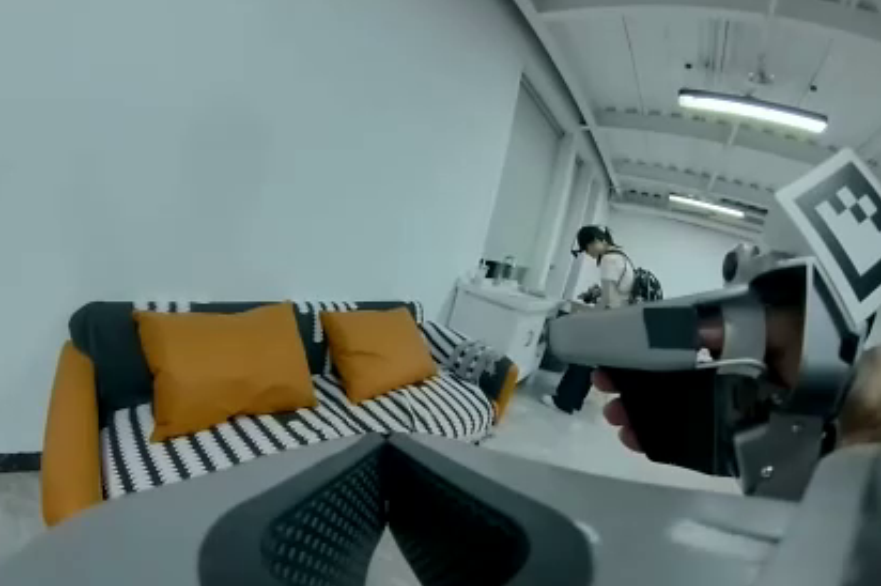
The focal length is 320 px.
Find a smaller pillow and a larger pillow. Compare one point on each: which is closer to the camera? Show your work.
Smaller pillow: at (381, 349), depth ~ 127.8 cm
Larger pillow: at (227, 362), depth ~ 84.7 cm
Compare the depths: 84.7 < 127.8
Closer to the camera: larger pillow
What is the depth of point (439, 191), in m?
1.713
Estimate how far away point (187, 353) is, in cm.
77.7
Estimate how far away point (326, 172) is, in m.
1.215
